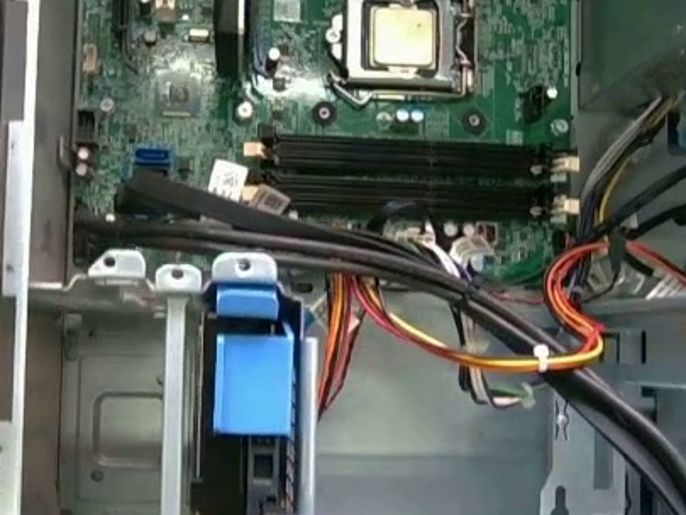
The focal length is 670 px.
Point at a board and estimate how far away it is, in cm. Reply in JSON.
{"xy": [154, 94], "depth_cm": 32.3}
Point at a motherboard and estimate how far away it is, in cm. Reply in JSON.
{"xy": [339, 65], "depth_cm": 32.6}
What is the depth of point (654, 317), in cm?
26.8
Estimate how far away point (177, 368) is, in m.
0.182
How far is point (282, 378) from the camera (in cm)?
18.0
